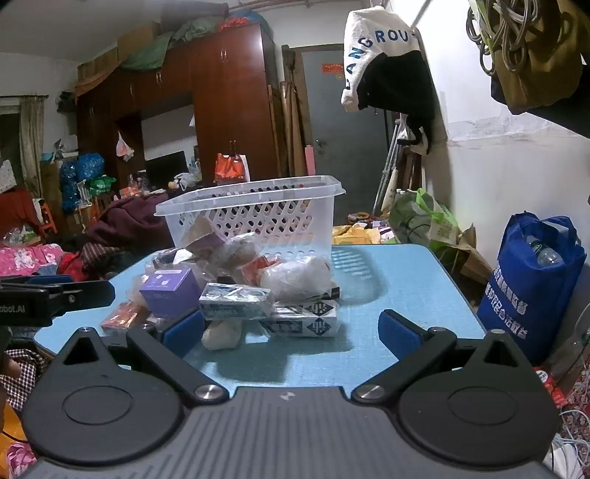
Work out how far the wrapped box @ (x=235, y=300) is from the camera's viewpoint. Use metres. Leave out the unit.
0.238
Work out how far point (x=279, y=251) is from the camera's viewpoint. Use metres. Leave out the unit.
0.397
Work out how far point (x=177, y=225) is from the camera's viewpoint. Use metres. Leave out the unit.
0.389
Work out how far point (x=367, y=46) is from the camera's viewpoint. Use metres. Leave out the unit.
1.004
Work out how far point (x=368, y=20) is from the camera's viewpoint. Use metres. Leave out the unit.
0.998
Work out how far point (x=475, y=96) is from the camera's viewpoint. Use metres. Leave out the unit.
0.707
How far are point (x=475, y=96) and the wrapped box @ (x=235, y=300) from each other? Use metres. Leave out the unit.
1.024
